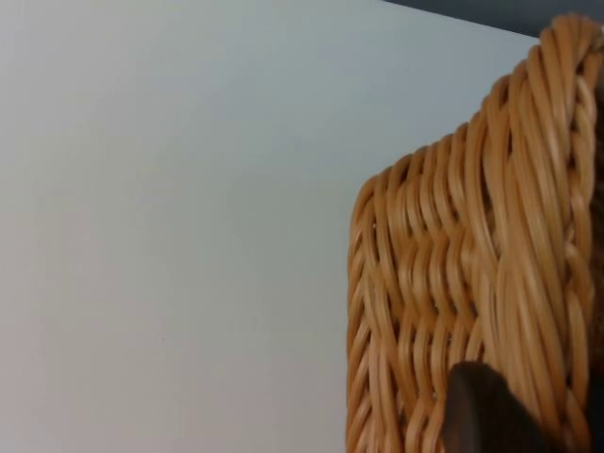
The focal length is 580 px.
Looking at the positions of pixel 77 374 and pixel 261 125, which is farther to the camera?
pixel 261 125

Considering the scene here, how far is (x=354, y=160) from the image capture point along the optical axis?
1.263 feet

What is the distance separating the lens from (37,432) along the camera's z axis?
0.25 m

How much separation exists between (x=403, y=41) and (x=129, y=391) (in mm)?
314

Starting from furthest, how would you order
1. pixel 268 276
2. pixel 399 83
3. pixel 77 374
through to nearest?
1. pixel 399 83
2. pixel 268 276
3. pixel 77 374

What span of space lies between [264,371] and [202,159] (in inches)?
4.86

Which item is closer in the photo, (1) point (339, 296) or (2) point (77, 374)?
(2) point (77, 374)

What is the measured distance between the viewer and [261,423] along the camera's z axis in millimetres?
307

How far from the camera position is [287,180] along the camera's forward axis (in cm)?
35.5

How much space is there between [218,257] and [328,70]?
159mm

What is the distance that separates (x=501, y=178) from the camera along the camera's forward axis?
0.11 m

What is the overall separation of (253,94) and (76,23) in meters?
0.10

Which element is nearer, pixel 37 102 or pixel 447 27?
pixel 37 102

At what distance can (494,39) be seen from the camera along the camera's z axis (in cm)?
49.0

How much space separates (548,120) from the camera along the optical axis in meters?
0.10

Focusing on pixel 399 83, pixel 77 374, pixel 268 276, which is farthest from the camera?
pixel 399 83

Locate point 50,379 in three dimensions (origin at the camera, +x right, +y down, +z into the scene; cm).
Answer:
(-11.5, 6.4, 26.3)

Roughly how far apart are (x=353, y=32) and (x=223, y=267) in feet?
0.68

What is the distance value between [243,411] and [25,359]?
0.11 metres

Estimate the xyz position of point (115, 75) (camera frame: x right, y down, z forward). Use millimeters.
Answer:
(-103, -88, 318)

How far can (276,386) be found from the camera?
315mm

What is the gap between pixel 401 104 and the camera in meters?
0.42

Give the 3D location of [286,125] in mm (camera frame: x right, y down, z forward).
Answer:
(-12, -70, 365)
